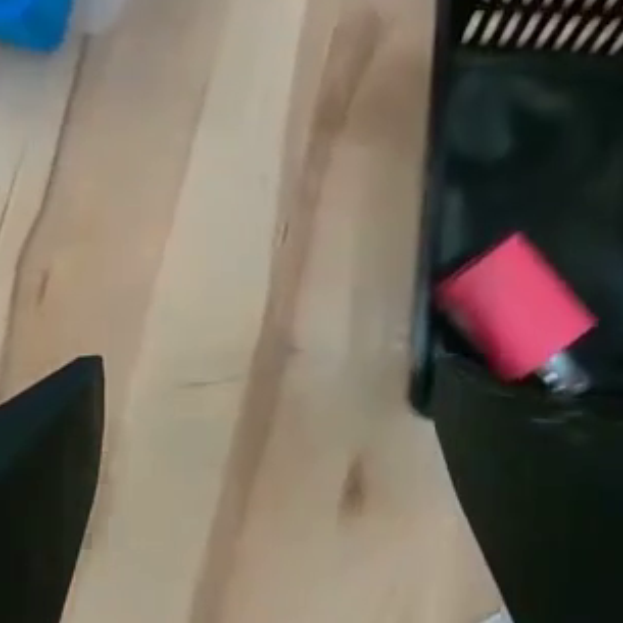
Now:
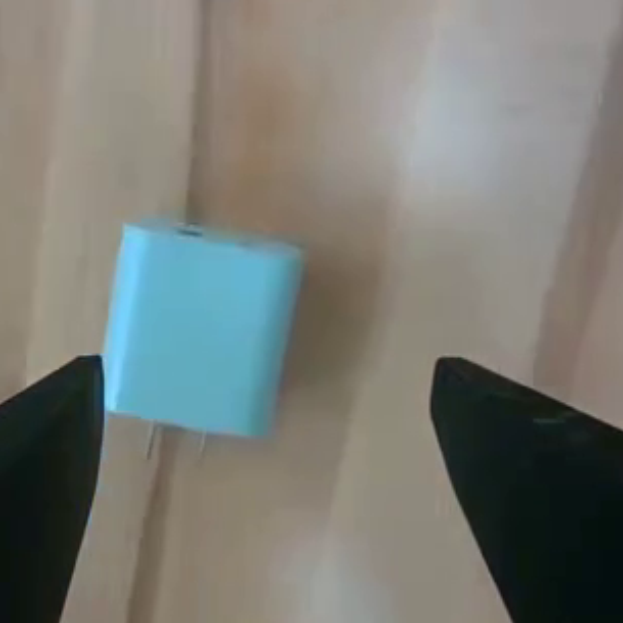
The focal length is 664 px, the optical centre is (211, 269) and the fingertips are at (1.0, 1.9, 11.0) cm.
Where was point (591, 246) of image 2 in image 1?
[244, 484]
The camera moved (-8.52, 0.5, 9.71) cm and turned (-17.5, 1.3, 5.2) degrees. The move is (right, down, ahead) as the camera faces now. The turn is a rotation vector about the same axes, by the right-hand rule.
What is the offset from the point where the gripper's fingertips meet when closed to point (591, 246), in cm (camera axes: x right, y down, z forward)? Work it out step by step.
Match in image 1: (244, 484)
Lens distortion: small
Corrected for the turn = (244, 484) rotated by (17.5, -1.3, -5.2) degrees = (237, 271)
Shift in x = 237 - 591 = -354 px
Pixels from centre = 237 - 211 = 26 px
Depth = (focal length × move right - pixels from centre × move ahead) / shift = (664 × (-8.52) - 26 × 9.71) / (-354) = (-5657.28 - 252.46) / (-354) = -5909.74 / (-354) = 16.7 cm
Right of the camera = (x - centre x) × depth / focal length = (591 - 211) × 16.7 / 664 = 9.6 cm
Down from the camera = (y - centre y) × depth / focal length = (246 - 269) × 16.7 / 664 = -0.6 cm
From the fingertips = (right, down, depth) - fingertips = (9.6, -0.6, 16.7) - (1.0, 1.9, 11.0) = (8.6, -2.5, 5.7) cm
If I closed now, would that point be between the fingertips? no
